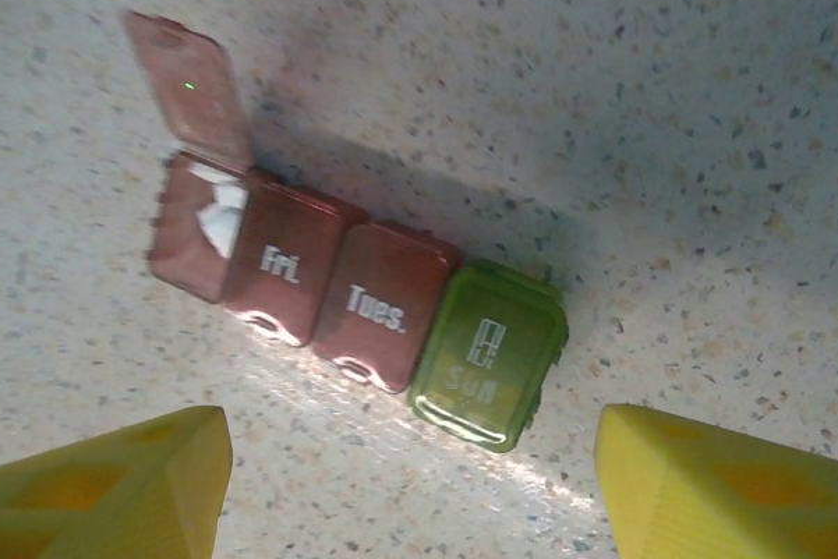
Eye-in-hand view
range to the lid seen at 186,92 from gripper tips:
0.092 meters
